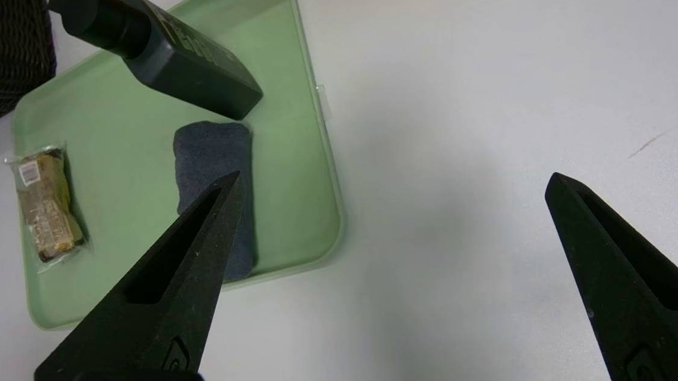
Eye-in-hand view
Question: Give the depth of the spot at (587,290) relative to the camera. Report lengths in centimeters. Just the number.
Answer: 9.1

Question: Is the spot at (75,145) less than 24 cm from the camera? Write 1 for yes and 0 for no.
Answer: 0

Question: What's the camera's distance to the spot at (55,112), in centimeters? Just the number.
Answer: 46.1

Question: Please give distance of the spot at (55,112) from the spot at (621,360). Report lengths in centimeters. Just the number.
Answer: 55.3

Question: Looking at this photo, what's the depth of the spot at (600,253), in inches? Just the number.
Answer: 3.4

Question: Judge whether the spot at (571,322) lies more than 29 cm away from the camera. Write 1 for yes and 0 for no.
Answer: 0

